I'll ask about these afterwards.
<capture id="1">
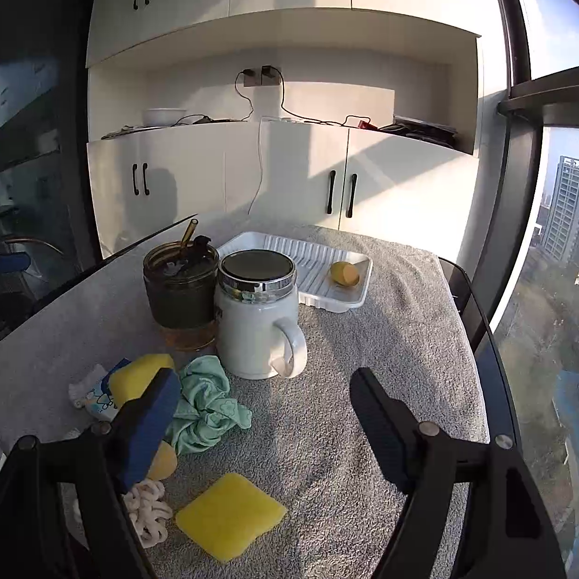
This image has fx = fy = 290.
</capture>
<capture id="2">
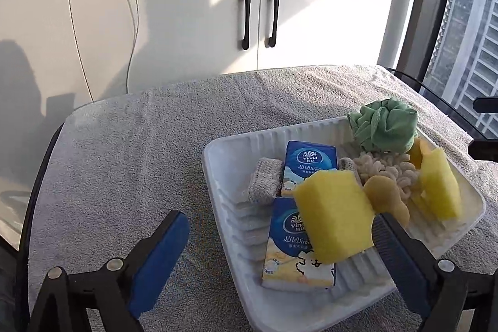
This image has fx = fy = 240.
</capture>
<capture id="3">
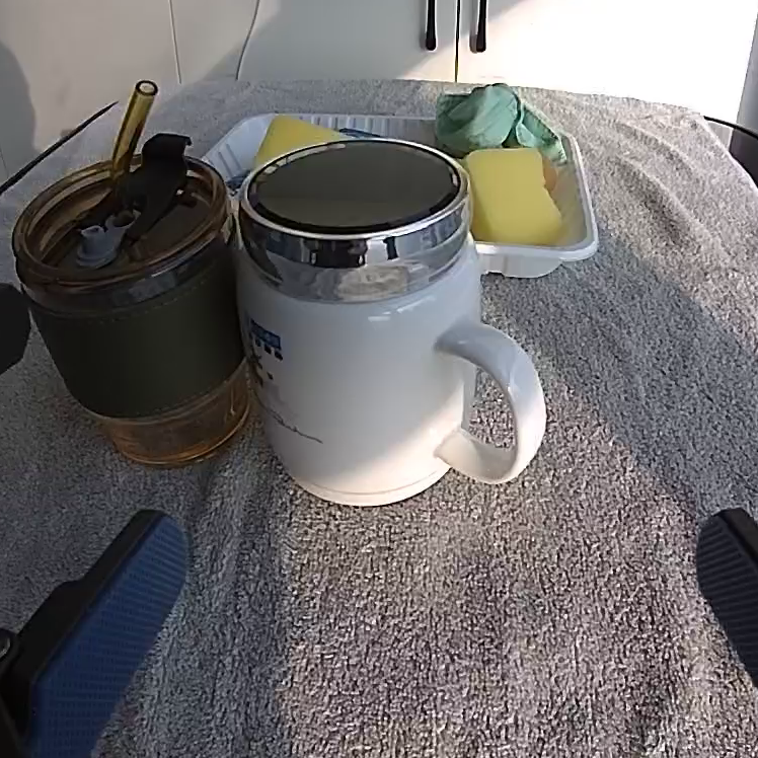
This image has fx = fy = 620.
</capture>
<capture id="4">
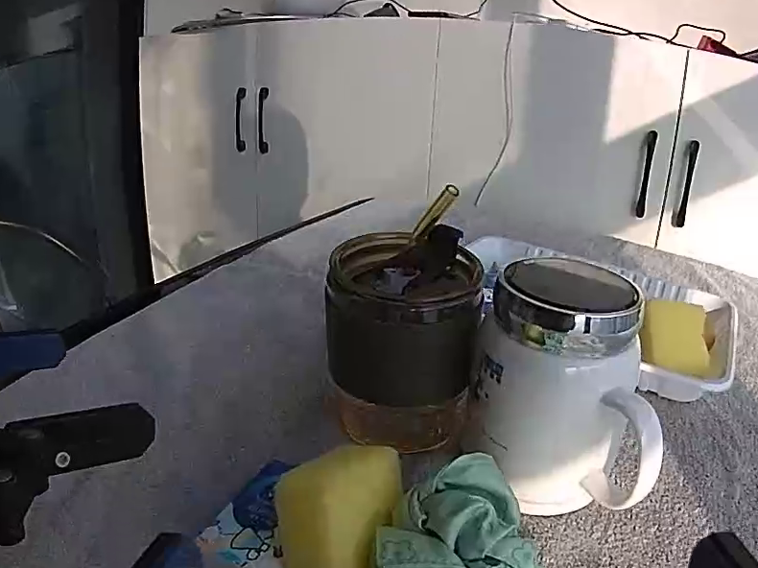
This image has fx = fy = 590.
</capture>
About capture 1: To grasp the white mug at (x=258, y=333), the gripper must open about 8.1 cm.
